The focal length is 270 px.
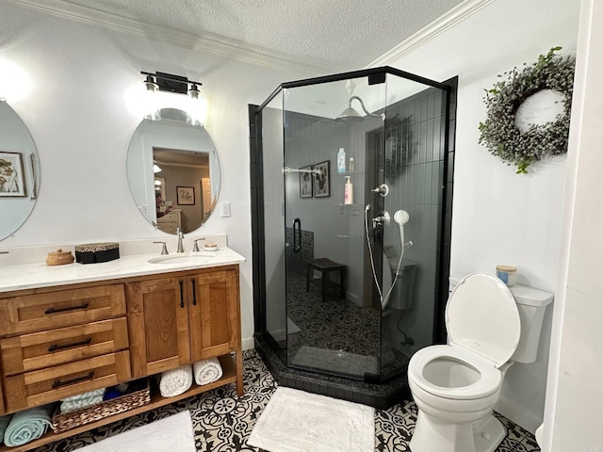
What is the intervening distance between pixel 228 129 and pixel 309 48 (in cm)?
93

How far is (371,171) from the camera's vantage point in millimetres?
1968

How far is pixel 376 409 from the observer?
1.75 meters

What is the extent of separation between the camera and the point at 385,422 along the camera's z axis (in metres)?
1.65

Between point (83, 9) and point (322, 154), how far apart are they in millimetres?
1806

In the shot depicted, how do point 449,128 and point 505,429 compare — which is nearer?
point 505,429

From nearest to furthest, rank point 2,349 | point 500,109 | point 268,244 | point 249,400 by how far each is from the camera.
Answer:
point 2,349, point 500,109, point 249,400, point 268,244

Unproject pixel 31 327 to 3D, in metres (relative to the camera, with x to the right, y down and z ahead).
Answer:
(-1.32, 0.50, 1.33)

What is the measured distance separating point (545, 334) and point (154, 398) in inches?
90.7

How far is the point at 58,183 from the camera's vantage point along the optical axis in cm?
177

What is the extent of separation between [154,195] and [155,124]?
0.53 meters

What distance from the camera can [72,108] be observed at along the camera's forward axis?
1.78m

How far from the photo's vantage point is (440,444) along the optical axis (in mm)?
1336

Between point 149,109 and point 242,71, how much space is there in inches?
32.1

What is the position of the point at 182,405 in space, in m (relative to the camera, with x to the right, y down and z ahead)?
(-0.79, 1.19, 1.81)

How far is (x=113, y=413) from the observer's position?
155cm

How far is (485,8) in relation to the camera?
1.67 m

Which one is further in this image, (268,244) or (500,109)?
(268,244)

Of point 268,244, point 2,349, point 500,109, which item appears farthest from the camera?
point 268,244

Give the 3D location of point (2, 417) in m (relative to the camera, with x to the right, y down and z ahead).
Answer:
(-1.62, 1.04, 1.47)

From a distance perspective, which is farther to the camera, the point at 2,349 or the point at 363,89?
the point at 363,89

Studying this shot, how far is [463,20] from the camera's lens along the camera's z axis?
1804 millimetres

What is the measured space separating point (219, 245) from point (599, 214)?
221 centimetres
